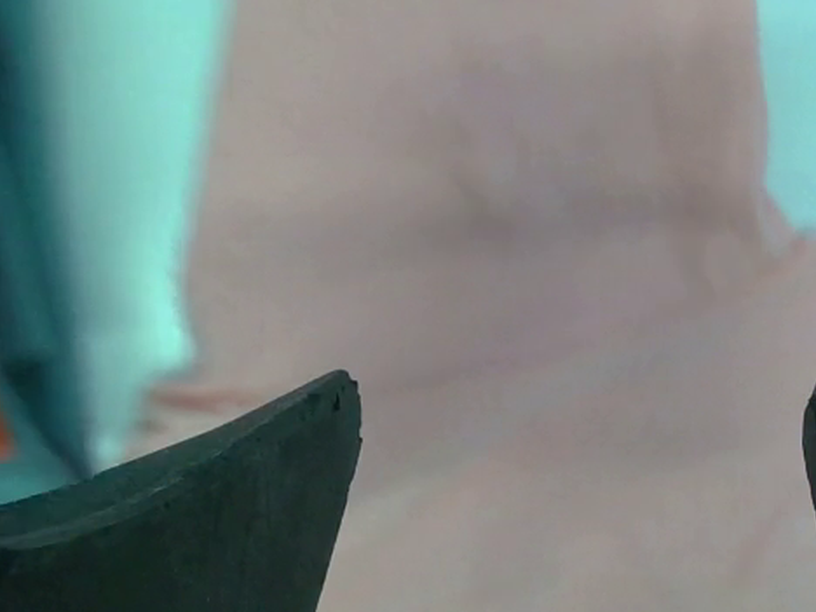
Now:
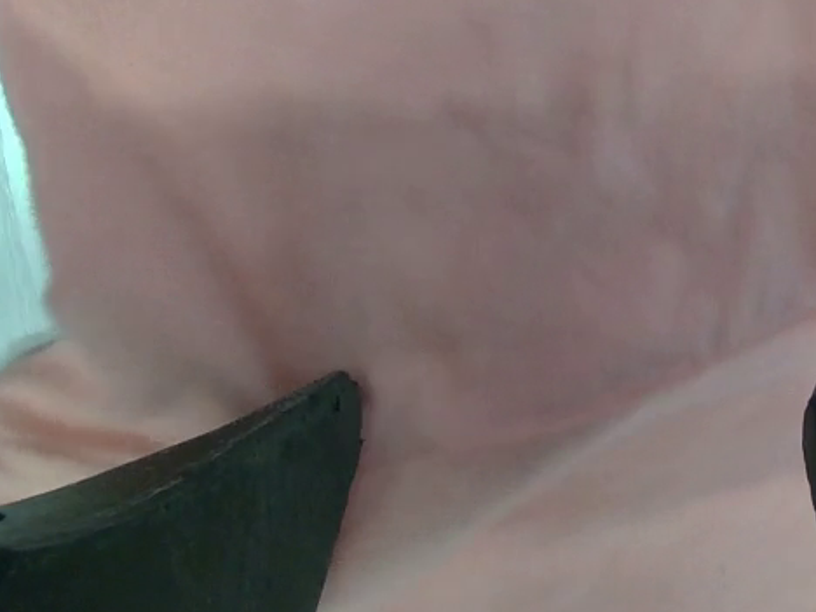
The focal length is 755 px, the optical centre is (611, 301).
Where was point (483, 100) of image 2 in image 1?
[452, 179]
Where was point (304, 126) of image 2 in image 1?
[346, 200]
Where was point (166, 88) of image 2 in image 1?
[268, 182]
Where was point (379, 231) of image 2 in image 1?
[392, 262]
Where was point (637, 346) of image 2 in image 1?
[567, 335]
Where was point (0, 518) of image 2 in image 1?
on the gripper
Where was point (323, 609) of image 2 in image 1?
[361, 537]
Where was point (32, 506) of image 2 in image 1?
on the gripper
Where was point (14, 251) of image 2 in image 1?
[179, 282]
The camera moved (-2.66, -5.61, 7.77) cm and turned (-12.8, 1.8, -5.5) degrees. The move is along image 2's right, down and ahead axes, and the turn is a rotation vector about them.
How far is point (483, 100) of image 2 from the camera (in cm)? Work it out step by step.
Match in image 1: (452, 179)
Lens distortion: small
Without the rotation = (452, 179) rotated by (12.8, -1.8, 5.5) degrees = (437, -23)
Shift in y = -23 - 100 = -123 px
Pixels from centre = -23 - 301 = -324 px
Depth = (focal length * move down - pixels from centre * move ahead) / shift = (755 * (-5.61) - (-324) * 7.77) / (-123) = (-4235.55 - (-2517.48)) / (-123) = -1718.07 / (-123) = 14.0 cm
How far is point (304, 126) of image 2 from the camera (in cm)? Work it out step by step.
Match in image 1: (346, 200)
Lens distortion: small
Without the rotation = (346, 200) rotated by (12.8, -1.8, 5.5) degrees = (322, -11)
Shift in y = -11 - 126 = -137 px
Pixels from centre = -11 - 301 = -312 px
Depth = (focal length * move down - pixels from centre * move ahead) / shift = (755 * (-5.61) - (-312) * 7.77) / (-137) = (-4235.55 - (-2424.24)) / (-137) = -1811.31 / (-137) = 13.2 cm
